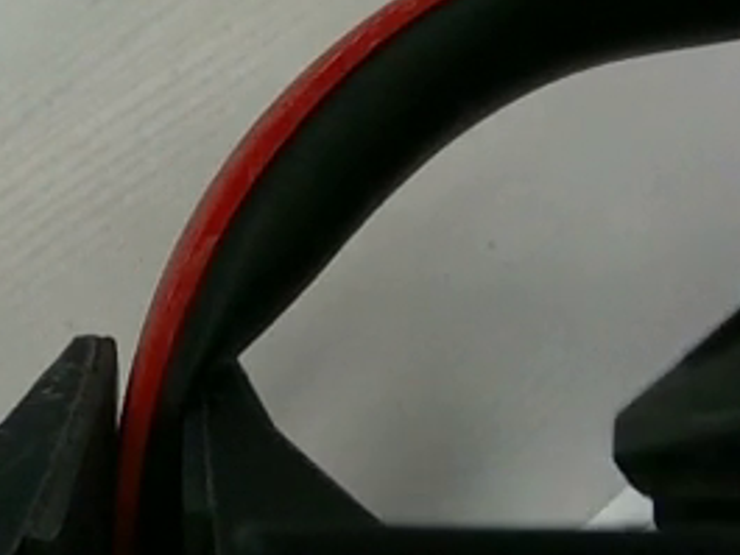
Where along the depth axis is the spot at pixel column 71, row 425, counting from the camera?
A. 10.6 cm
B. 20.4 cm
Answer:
A.
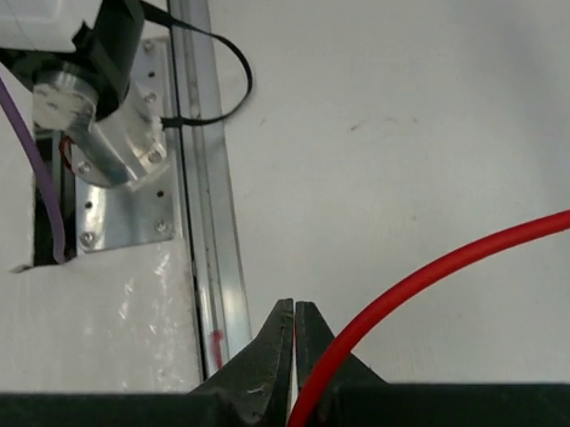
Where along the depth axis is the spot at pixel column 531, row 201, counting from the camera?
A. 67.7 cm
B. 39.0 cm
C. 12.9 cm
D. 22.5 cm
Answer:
B.
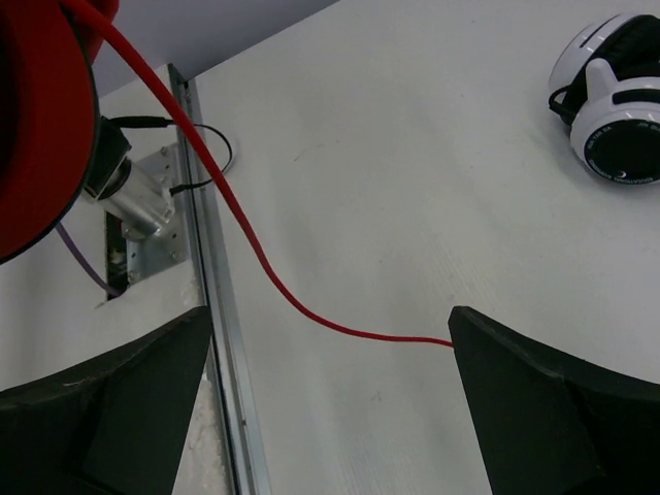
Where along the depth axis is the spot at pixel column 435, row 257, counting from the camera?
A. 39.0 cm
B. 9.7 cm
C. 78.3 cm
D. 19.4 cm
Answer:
A.
